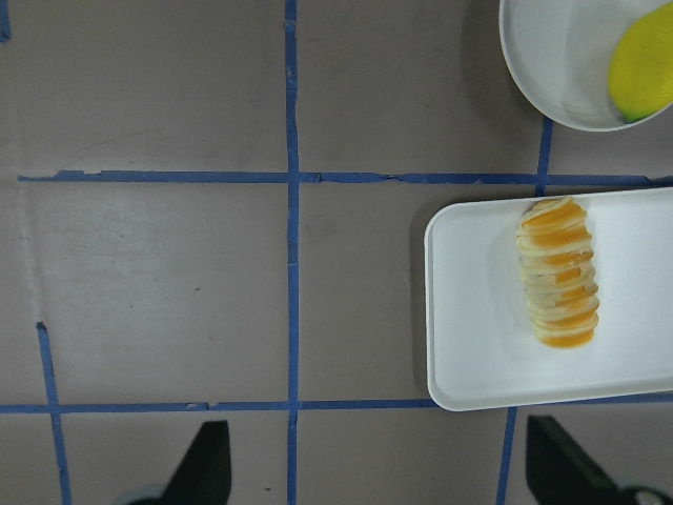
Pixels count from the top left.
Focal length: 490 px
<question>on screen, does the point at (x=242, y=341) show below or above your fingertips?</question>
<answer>above</answer>
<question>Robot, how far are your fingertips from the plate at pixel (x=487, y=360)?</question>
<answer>15 inches</answer>
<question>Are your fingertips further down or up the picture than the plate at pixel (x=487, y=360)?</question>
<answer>down</answer>
